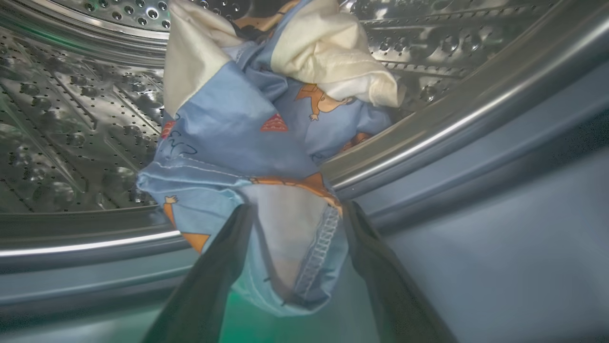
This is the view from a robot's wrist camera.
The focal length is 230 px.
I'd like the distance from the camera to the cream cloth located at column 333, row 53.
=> The cream cloth located at column 333, row 53 is at a depth of 15.2 cm.
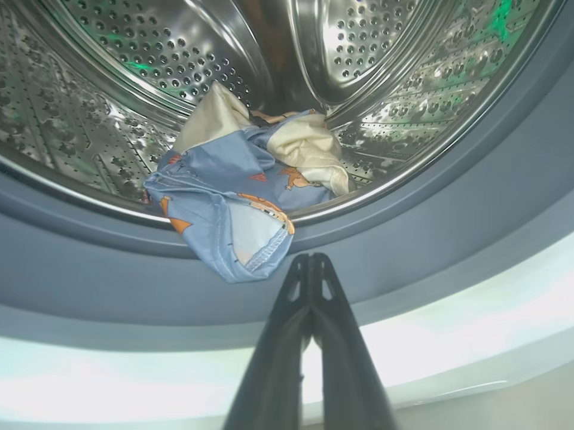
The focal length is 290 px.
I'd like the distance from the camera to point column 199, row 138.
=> Point column 199, row 138 is at a depth of 27.6 cm.
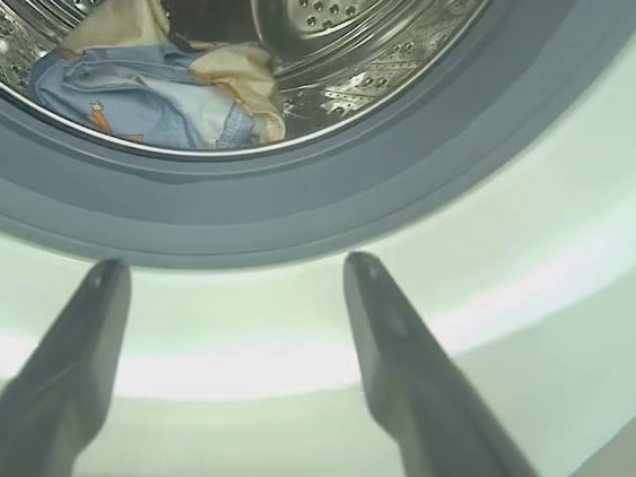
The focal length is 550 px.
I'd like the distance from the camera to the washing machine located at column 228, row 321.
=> The washing machine located at column 228, row 321 is at a depth of 28.4 cm.
